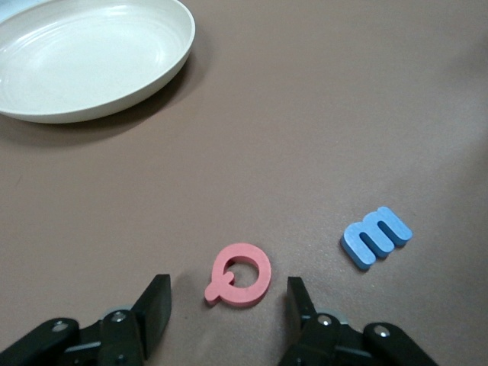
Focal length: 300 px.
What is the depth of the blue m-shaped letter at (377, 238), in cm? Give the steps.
True size ≈ 2.3 cm
Edges: (364, 218), (387, 254)
Apparent size = √((387 - 364)² + (254 - 218)²) = 43 px
Distance = focal length × true size / apparent size = 300 × 2.3 / 43 = 16.0 cm
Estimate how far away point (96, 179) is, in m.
0.205
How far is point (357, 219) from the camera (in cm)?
18.0
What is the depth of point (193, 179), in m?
0.202
